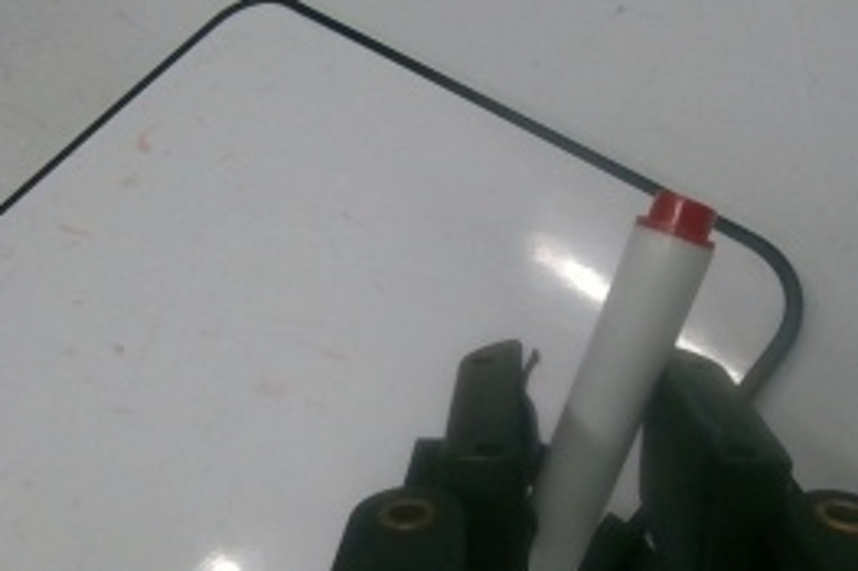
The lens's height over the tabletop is 134 mm.
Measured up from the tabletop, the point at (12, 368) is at 0 mm.
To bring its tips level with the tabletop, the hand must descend 29 mm.
